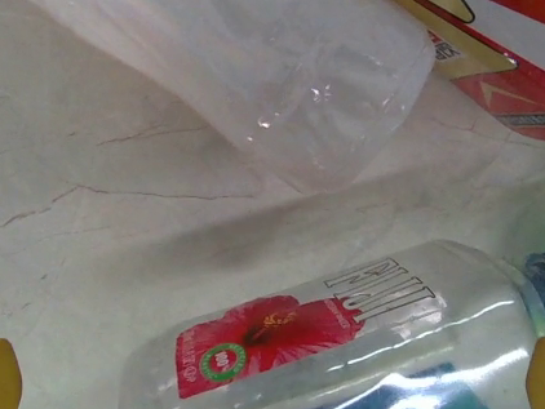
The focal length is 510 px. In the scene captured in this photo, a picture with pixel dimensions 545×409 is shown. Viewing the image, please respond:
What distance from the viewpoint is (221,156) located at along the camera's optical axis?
174 millimetres

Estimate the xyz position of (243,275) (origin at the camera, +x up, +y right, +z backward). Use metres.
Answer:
(-0.025, -0.010, -0.182)

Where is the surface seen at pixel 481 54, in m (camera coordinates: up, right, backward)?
(0.040, 0.056, -0.133)

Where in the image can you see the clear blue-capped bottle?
(380, 347)

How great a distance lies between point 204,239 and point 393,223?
69 millimetres

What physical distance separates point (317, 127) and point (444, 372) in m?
0.074

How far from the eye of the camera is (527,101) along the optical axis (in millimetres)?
142

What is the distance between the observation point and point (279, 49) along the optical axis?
11.7 cm

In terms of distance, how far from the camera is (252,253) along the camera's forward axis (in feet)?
0.595

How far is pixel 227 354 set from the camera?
5.51 inches

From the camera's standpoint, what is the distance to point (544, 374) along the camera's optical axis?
91 millimetres

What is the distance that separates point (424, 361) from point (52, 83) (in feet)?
0.461

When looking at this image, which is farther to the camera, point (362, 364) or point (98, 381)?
point (98, 381)

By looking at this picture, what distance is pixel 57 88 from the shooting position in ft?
0.533

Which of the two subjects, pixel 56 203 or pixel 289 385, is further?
pixel 56 203

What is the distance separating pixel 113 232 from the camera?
0.173 metres

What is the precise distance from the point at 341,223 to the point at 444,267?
4.3cm
